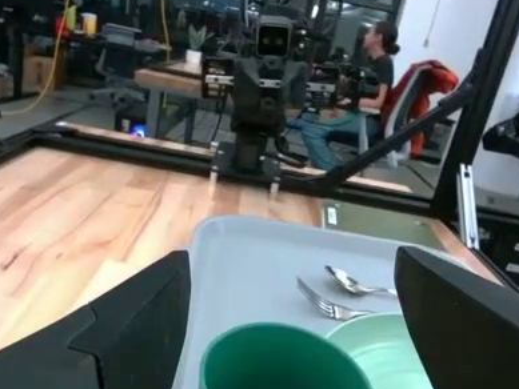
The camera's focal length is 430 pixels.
<question>Ignoring left-right and up-down, how far ahead of the fingers along the approach axis is the cup at pixel (282, 380)? No need to be exact.</question>
<answer>9 centimetres</answer>
<question>If I want the jaws centered on the cup at pixel (282, 380) vertically in the wrist view, how far up or down do I go? No need to be exact.</question>
<answer>12 centimetres down</answer>
<question>Homework: given the wrist camera view, must the robot's hand move up or down to point directly at the metal utensil at pixel (347, 281)?</question>
<answer>down</answer>
<question>From the hand camera, give the plate at pixel (374, 339)'s vertical offset from the gripper centerline. No need to be exact.</question>
<answer>19 centimetres down</answer>
<question>Along the approach vector, what's the offset from the TCP to the metal utensil at pixel (347, 281)? No need to be exact.</question>
<answer>33 centimetres</answer>
<question>The metal utensil at pixel (347, 281) sideways from the fingers: how far? No need to be exact.</question>
<answer>10 centimetres right</answer>
